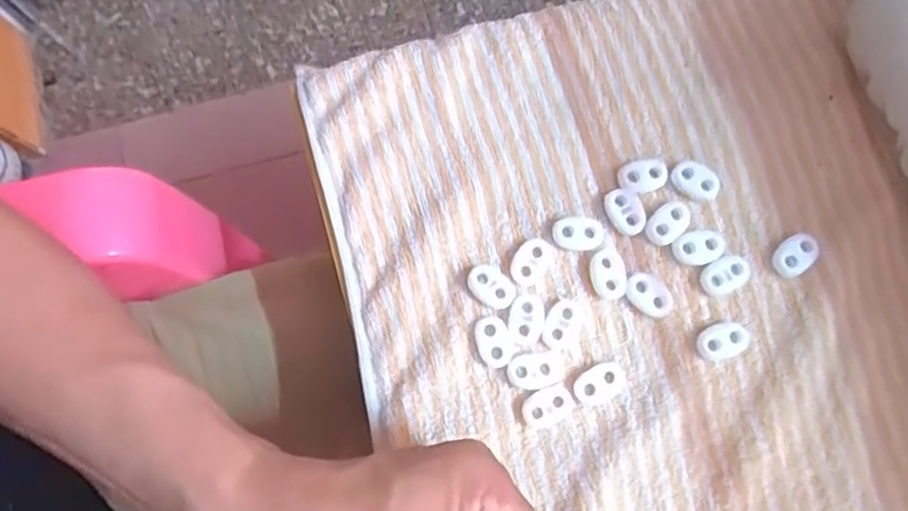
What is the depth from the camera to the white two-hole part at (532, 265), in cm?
30.1
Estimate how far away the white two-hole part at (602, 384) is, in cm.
29.1
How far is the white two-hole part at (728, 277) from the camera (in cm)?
30.0
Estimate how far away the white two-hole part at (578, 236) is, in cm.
30.4
